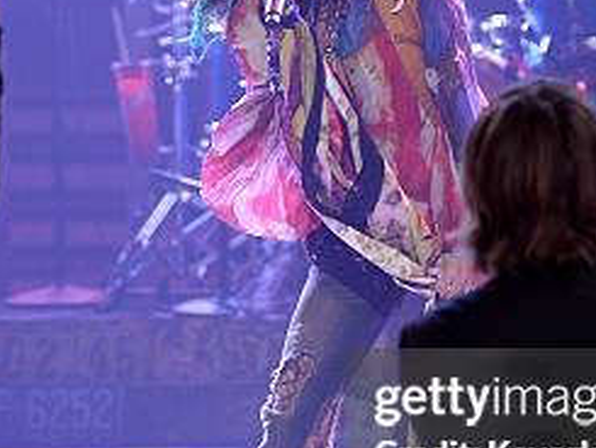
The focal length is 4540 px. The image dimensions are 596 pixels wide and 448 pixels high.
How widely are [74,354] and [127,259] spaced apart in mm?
999

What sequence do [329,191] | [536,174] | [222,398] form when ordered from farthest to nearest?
[222,398], [329,191], [536,174]

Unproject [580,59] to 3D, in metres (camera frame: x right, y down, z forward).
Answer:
(1.28, -0.75, 20.69)

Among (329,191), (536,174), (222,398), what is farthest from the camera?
(222,398)

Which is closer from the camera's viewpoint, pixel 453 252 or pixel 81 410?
pixel 453 252

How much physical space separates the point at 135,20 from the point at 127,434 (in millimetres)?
6372

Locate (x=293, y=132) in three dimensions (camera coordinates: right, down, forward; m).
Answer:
(-0.01, -0.22, 11.02)

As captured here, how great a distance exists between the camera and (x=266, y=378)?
2050cm

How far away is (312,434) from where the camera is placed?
11.0 meters

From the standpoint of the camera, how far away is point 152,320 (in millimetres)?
20505

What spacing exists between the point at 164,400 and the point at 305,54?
32.3 feet

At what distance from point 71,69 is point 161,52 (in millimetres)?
3486

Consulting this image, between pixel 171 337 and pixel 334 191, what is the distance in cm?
966

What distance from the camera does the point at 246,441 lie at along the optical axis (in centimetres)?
2057

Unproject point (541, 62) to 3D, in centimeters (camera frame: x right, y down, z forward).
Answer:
(111, -74, 2084)

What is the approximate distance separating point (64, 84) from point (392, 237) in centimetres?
1642

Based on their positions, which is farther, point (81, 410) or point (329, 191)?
point (81, 410)

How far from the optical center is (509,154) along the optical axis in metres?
6.48

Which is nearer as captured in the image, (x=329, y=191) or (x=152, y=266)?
(x=329, y=191)

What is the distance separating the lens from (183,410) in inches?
814

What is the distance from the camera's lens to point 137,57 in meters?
25.7

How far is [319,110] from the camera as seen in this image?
10958 millimetres

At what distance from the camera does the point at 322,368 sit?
10954 millimetres
